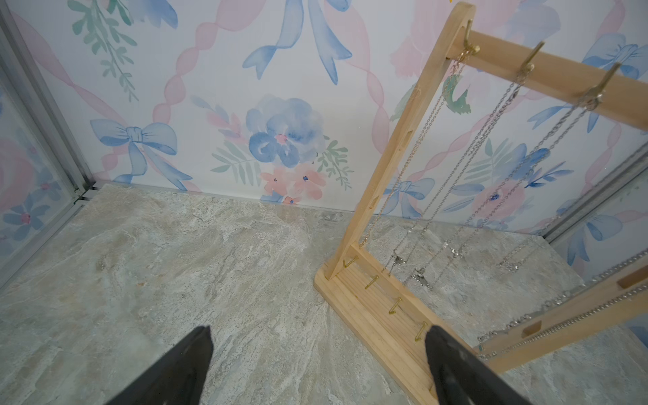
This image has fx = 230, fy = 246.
Q: What forward advance puts the fingertips level with the wooden jewelry stand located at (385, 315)?
(a) 20 centimetres
(b) 14 centimetres
(c) 28 centimetres
A: a
Q: What vertical correction in the tool frame aligns the tool tip with the gold hook located at (527, 65)?
(a) 10 centimetres down
(b) 10 centimetres up
A: b
Q: remaining fingertip advance to the gold hook located at (527, 65)?
(a) 11 centimetres
(b) 17 centimetres
A: b
Q: teleop check: sideways distance from claw to the gold hook located at (527, 65)?
(a) 19 centimetres to the right
(b) 19 centimetres to the left
A: a
